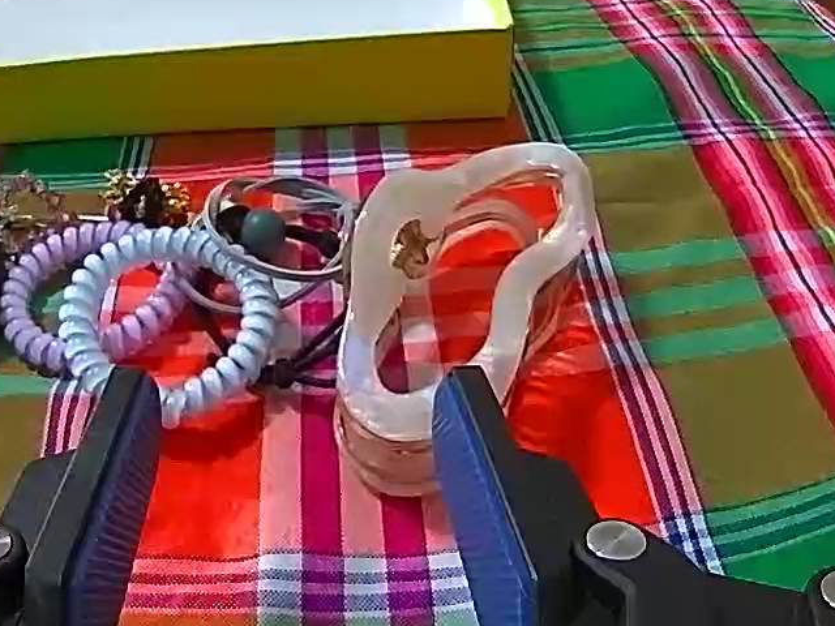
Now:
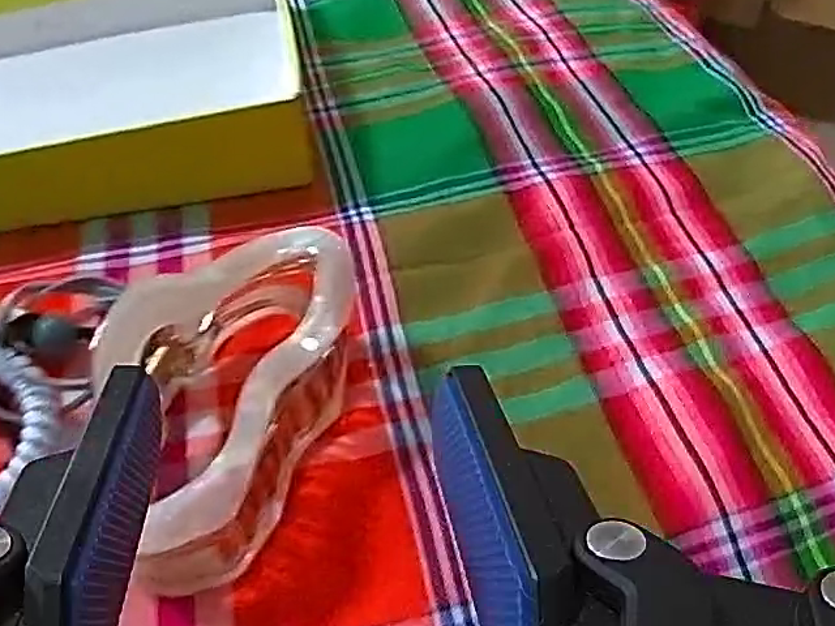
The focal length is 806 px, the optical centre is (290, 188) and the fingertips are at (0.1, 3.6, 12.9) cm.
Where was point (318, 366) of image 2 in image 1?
[562, 272]
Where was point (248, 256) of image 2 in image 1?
[486, 164]
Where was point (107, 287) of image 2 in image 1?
[314, 190]
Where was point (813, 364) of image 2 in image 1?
out of view
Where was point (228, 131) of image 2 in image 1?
[432, 53]
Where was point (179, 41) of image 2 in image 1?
out of view
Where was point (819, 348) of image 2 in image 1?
out of view
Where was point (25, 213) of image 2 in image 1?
[214, 113]
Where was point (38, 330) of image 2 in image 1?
[247, 224]
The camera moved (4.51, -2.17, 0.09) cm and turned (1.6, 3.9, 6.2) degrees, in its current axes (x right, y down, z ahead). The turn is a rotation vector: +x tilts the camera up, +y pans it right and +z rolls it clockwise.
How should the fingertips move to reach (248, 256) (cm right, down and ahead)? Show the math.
Same point in image 1: (486, 164)
Lens distortion: small
With the camera's turn undone = (486, 164) rotated by (-1.6, -3.9, -6.2) degrees = (426, 169)
Shift in x = 426 - 248 = 178 px
Pixels from centre = 426 - 290 = 136 px
Depth = (focal length * move right - pixels from centre * move ahead) / shift = (806 * 4.51 - 136 * 0.09) / 178 = (3635.06 - 12.24) / 178 = 3622.82 / 178 = 20.4 cm
Right of the camera = (x - centre x) * depth / focal length = (248 - 290) * 20.4 / 806 = -1.1 cm
Down from the camera = (y - centre y) * depth / focal length = (256 - 188) * 20.4 / 806 = 1.7 cm
Offset = (right, down, depth) - fingertips = (-1.1, 1.7, 20.4) - (0.1, 3.6, 12.9) = (-1.2, -1.9, 7.5) cm
If I closed now, would that point be between the fingertips? no
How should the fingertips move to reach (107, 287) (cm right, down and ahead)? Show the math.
Same point in image 1: (314, 190)
Lens distortion: small
With the camera's turn undone = (314, 190) rotated by (-1.6, -3.9, -6.2) degrees = (261, 213)
Shift in x = 261 - 107 = 154 px
Pixels from centre = 261 - 290 = -29 px
Depth = (focal length * move right - pixels from centre * move ahead) / shift = (806 * 4.51 - (-29) * 0.09) / 154 = (3635.06 - (-2.61)) / 154 = 3637.67 / 154 = 23.6 cm
Right of the camera ≈ -5.5 cm
Down from the camera ≈ 3.0 cm
Offset = (right, down, depth) - fingertips = (-5.5, 3.0, 23.6) - (0.1, 3.6, 12.9) = (-5.6, -0.6, 10.7) cm
If I closed now, would that point be between the fingertips? no
